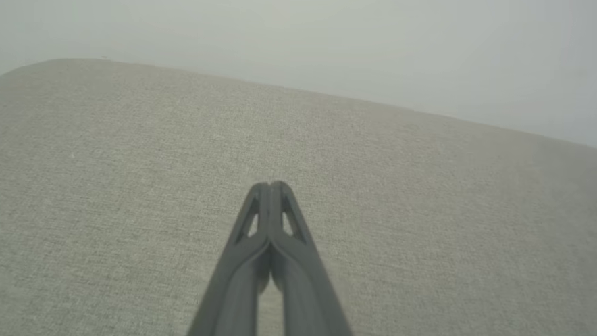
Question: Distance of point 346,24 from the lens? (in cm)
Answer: Around 59 cm.

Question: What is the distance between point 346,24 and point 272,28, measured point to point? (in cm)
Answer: I'd say 13 cm.

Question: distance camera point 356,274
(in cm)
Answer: Roughly 23 cm.

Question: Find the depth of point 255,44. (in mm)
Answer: Roughly 617 mm from the viewpoint.

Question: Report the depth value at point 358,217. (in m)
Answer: 0.27 m from the camera.

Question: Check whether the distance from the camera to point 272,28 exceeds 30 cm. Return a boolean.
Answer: True

